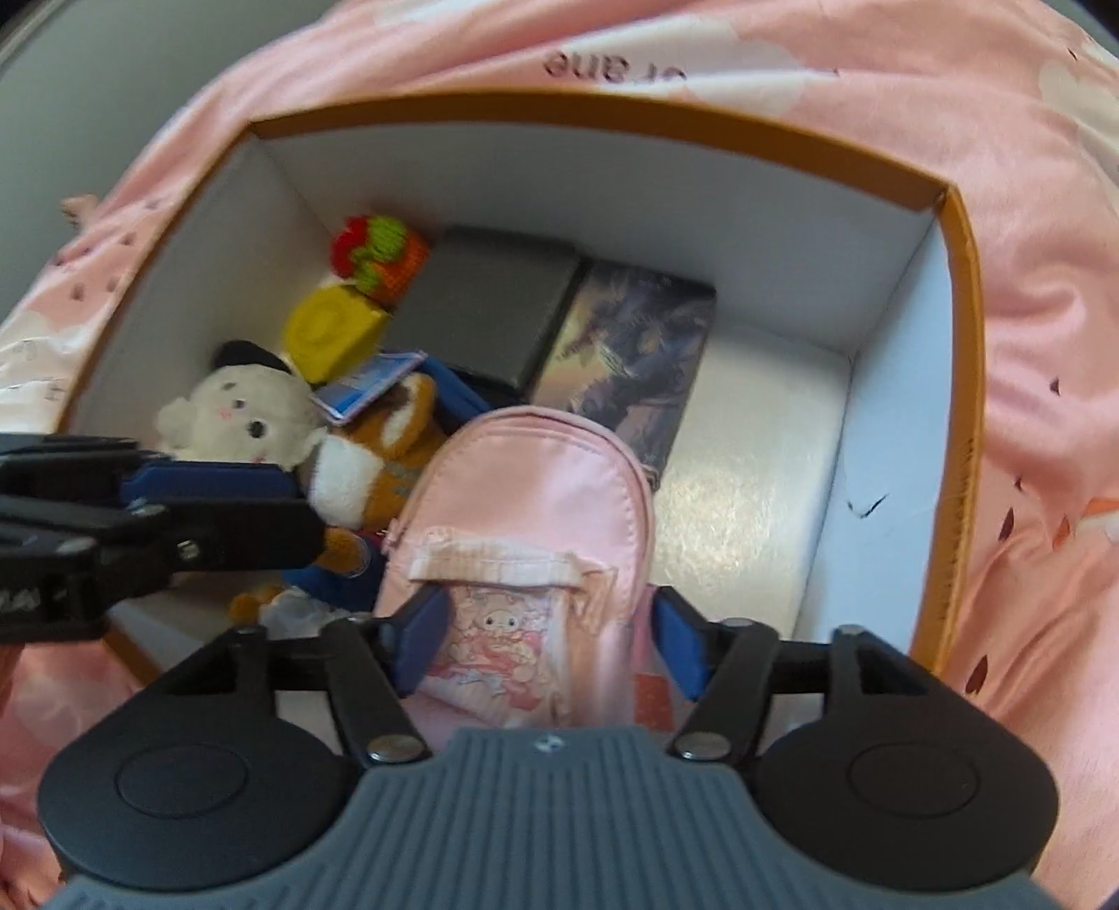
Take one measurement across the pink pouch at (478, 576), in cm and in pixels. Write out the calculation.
Real span ≈ 7.0 cm
Endpoints: (387, 567), (645, 594)
Span in the image = √((645 − 387)² + (594 − 567)²) = 259 px
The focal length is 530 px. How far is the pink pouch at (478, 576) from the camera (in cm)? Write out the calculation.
Depth = focal length × real span / span in the image = 530 × 7.0 / 259 = 14.3 cm
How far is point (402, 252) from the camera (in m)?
0.218
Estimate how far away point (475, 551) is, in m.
0.134
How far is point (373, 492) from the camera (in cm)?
16.3
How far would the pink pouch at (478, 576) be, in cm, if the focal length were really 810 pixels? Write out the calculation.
Depth = focal length × real span / span in the image = 810 × 7.0 / 259 = 21.9 cm
